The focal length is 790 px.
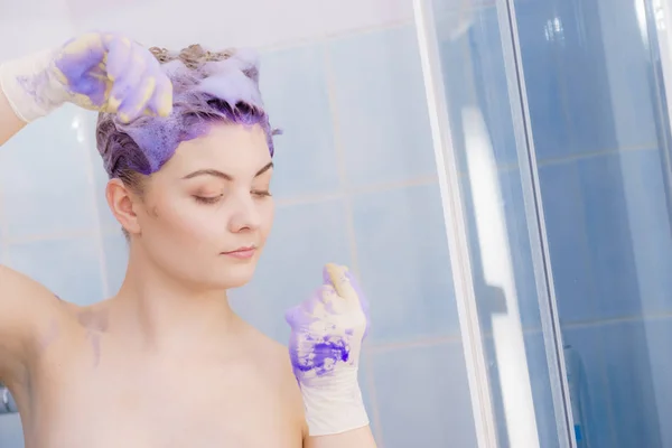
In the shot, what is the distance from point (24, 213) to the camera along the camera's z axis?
1323mm

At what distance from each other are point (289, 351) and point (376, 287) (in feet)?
0.89

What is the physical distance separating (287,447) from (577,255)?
47cm

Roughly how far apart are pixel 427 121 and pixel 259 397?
0.53 m

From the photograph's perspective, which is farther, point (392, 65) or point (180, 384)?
point (392, 65)

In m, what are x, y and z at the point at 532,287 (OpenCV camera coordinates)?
(0.25, 0.08, 1.02)

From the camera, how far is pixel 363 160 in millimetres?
1306

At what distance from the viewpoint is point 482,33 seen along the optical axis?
108cm

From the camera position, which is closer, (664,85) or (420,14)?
(664,85)

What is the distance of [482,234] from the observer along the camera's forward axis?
1.12m

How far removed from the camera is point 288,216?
4.29 feet

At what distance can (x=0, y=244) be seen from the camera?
4.35 feet

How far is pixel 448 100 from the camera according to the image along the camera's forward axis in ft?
3.77

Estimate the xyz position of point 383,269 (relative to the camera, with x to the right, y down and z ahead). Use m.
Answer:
(0.08, 0.07, 1.29)

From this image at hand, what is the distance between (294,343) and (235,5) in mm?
600

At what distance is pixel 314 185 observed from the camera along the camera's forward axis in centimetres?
131

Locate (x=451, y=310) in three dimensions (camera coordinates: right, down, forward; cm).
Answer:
(19, 14, 129)

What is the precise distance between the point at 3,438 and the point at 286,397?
20.9 inches

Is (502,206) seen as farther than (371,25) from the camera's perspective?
No

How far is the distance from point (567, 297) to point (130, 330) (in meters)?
0.59

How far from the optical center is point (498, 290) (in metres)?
1.09
